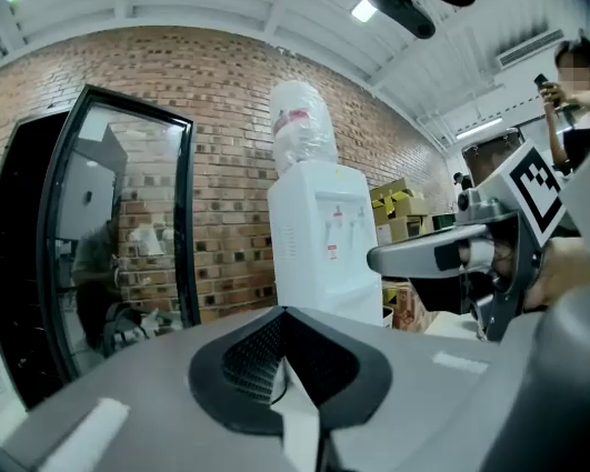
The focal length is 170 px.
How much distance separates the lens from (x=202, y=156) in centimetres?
69.2

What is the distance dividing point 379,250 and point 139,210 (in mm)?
509

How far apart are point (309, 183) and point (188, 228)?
0.357 m

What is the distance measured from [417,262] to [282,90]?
31.50 inches

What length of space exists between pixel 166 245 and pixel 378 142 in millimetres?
1970

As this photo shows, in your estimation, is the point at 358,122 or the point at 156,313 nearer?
the point at 156,313

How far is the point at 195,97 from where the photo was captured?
0.674 m

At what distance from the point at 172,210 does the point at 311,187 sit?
0.396m

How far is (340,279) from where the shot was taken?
516 mm

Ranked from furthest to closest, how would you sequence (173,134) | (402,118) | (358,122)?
(402,118)
(358,122)
(173,134)

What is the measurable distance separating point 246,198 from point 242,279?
391 mm

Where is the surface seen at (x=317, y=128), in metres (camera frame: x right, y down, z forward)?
(0.088, -0.401, 0.554)

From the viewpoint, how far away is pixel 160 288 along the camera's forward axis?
34.9 cm

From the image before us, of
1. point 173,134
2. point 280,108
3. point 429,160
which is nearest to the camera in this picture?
point 173,134

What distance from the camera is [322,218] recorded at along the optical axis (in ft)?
1.644

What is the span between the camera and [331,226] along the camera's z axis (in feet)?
1.707

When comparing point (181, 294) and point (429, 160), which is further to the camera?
point (429, 160)

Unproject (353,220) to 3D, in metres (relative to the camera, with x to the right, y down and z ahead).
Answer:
(0.205, -0.053, 0.568)

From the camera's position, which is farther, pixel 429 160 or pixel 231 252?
pixel 429 160

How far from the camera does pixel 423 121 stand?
99.40 inches

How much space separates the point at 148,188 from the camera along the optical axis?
341mm

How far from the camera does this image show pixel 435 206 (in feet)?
7.428

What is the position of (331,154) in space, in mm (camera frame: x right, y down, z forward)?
(142, -304, 585)
